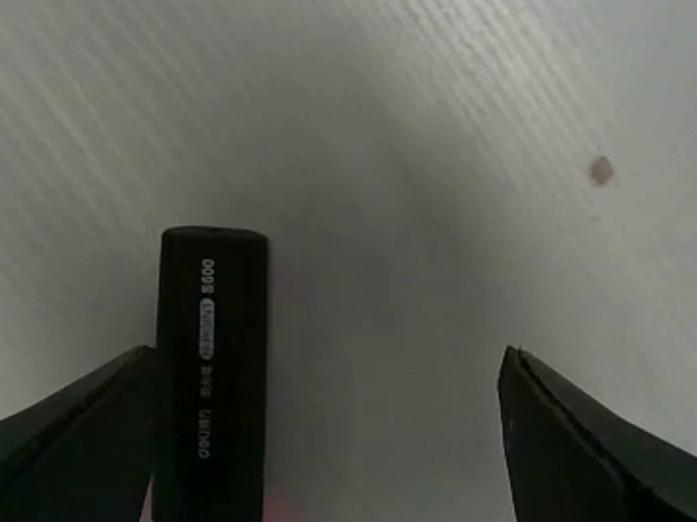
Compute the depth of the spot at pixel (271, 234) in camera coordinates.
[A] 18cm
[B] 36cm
A
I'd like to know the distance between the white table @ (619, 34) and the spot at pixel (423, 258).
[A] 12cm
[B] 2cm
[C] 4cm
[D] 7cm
D
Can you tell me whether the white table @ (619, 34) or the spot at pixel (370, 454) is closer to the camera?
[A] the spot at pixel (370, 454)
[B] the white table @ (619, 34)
B
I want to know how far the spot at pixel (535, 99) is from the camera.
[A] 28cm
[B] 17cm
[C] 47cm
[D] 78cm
B
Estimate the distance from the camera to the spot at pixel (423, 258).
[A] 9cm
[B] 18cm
B
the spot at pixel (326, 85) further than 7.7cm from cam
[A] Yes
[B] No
A
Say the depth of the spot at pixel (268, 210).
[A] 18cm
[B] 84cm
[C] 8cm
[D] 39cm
A
